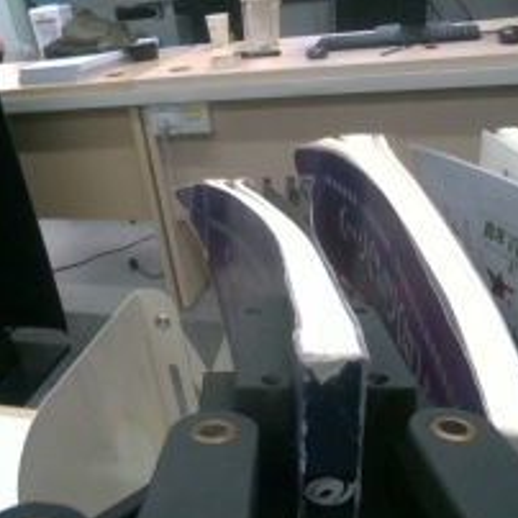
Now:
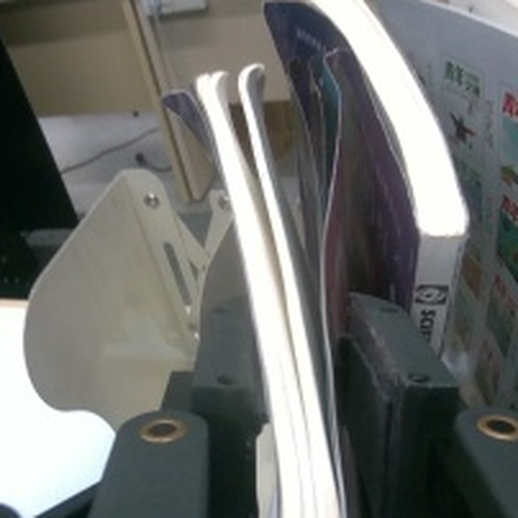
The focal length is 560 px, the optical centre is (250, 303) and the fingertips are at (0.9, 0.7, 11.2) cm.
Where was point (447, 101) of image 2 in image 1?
[485, 257]
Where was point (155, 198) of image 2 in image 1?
[165, 319]
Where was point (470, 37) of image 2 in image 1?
[515, 202]
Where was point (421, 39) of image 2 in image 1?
[458, 196]
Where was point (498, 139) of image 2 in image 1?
out of view
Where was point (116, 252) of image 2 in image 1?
[120, 370]
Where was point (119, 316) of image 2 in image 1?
[113, 433]
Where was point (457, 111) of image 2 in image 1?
[496, 268]
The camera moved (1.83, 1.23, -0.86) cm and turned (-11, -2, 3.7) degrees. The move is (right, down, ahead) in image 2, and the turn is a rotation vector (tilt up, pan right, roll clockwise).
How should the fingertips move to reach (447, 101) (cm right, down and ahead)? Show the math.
Same point in image 1: (485, 257)
Lens distortion: small
Without the rotation = (485, 257) rotated by (11, 2, -3.7) degrees = (511, 127)
Parallax in x = 511 − 447 = 64 px
Pixels from centre = 511 − 250 = 261 px
Depth = (focal length × move right − pixels from centre × move ahead) ÷ parallax = (560 × 1.83 − 261 × (-0.86)) ÷ 64 = (1024.8 − (-224.46)) ÷ 64 = 1249.26 ÷ 64 = 19.5 cm
Right of the camera = (x − centre x) × depth ÷ focal length = (447 − 250) × 19.5 ÷ 560 = 6.9 cm
Down from the camera = (y − centre y) × depth ÷ focal length = (101 − 303) × 19.5 ÷ 560 = -7.0 cm
Offset = (right, down, depth) − fingertips = (6.9, -7.0, 19.5) − (0.9, 0.7, 11.2) = (6.0, -7.7, 8.3) cm
Would closing now pinch that exact spot? no
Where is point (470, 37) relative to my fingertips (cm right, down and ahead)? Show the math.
Same point in image 1: (515, 202)
Lens distortion: small
Without the rotation = (515, 202) rotated by (11, 2, -3.7) degrees = (545, 63)
Parallax in x = 545 − 470 = 75 px
Pixels from centre = 545 − 250 = 295 px
Depth = (focal length × move right − pixels from centre × move ahead) ÷ parallax = (560 × 1.83 − 295 × (-0.86)) ÷ 75 = (1024.8 − (-253.7)) ÷ 75 = 1278.5 ÷ 75 = 17.0 cm
Right of the camera = (x − centre x) × depth ÷ focal length = (470 − 250) × 17.0 ÷ 560 = 6.7 cm
Down from the camera = (y − centre y) × depth ÷ focal length = (37 − 303) × 17.0 ÷ 560 = -8.1 cm
Offset = (right, down, depth) − fingertips = (6.7, -8.1, 17.0) − (0.9, 0.7, 11.2) = (5.8, -8.8, 5.8) cm
Would closing now pinch that exact spot? no
